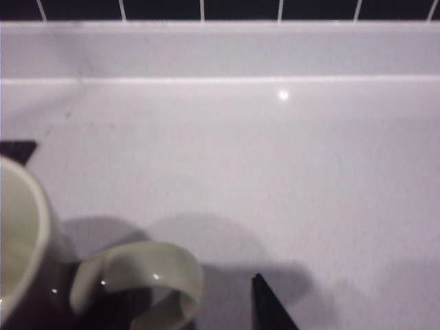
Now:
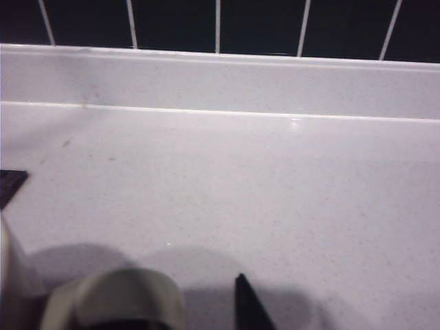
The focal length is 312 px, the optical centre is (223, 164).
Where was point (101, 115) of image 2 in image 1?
[96, 87]
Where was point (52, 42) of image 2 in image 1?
[44, 19]
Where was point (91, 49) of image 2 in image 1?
[82, 25]
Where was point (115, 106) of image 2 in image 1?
[109, 79]
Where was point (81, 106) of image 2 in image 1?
[77, 80]
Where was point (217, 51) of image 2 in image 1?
[202, 19]
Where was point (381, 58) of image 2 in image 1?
[355, 19]
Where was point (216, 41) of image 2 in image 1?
[201, 9]
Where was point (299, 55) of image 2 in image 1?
[279, 20]
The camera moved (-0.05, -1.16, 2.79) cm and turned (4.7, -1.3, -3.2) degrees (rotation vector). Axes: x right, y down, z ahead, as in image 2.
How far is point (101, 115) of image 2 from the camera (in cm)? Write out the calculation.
Match in image 1: (96, 87)
Lens distortion: small
Without the rotation = (96, 87) rotated by (-4.7, 1.3, 3.2) degrees = (110, 108)
Parallax in x = 110 - 101 = 9 px, too small to triangulate
Depth by eye ≈ 30.9 cm
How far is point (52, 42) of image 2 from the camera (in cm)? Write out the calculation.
Match in image 1: (44, 19)
Lens distortion: small
Without the rotation = (44, 19) rotated by (-4.7, 1.3, 3.2) degrees = (66, 42)
Parallax in x = 66 - 52 = 14 px
Pixels from centre = 66 - 223 = -157 px
Depth = (focal length * move right - pixels from centre * move ahead) / parallax = (312 * (-0.05) - (-157) * 2.79) / 14 = (-15.6 - (-438.03)) / 14 = 422.43 / 14 = 30.2 cm
